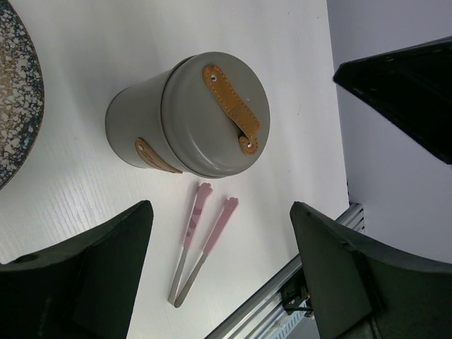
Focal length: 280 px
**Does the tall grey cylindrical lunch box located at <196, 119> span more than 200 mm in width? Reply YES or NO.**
NO

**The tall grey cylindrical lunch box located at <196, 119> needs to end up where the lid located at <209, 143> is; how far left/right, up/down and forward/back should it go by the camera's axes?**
right 9 mm, down 17 mm, forward 7 mm

